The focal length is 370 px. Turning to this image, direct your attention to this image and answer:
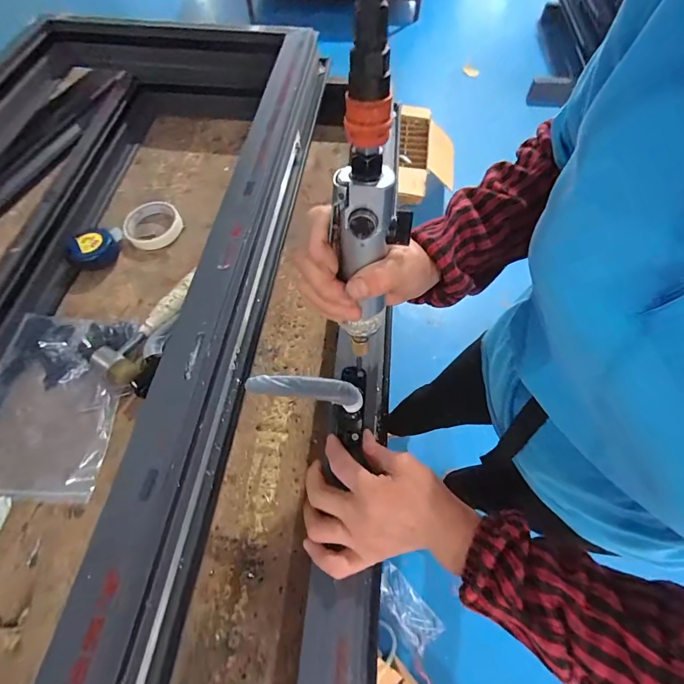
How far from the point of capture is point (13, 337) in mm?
501

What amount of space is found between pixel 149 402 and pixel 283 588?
0.791 feet

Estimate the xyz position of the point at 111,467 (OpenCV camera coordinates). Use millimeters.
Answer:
(-279, 151, 442)

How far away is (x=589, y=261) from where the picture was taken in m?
0.222

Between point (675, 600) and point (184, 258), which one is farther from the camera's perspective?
point (184, 258)

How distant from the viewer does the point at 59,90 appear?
2.350ft

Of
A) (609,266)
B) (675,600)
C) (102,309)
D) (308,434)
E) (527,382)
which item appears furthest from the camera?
(102,309)

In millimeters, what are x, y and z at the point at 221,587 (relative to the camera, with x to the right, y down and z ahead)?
(-128, 261, 389)

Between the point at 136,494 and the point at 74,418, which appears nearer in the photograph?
the point at 136,494

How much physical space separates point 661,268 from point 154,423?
1.229ft

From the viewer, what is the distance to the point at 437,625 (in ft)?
3.345

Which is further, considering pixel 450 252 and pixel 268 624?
pixel 268 624

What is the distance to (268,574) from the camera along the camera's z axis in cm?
39.4

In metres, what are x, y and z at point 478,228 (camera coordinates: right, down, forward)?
(0.123, -0.102, 0.331)

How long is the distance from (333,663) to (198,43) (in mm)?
938

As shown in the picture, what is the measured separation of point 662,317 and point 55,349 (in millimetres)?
624

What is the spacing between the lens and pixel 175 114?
75.4 cm

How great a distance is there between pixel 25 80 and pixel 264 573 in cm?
94.3

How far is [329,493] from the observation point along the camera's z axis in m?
0.329

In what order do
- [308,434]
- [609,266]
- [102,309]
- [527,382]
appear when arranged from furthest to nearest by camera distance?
[102,309] > [308,434] > [527,382] > [609,266]

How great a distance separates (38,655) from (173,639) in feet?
0.559

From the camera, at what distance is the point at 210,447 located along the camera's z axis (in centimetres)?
37.2

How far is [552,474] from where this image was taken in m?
0.397
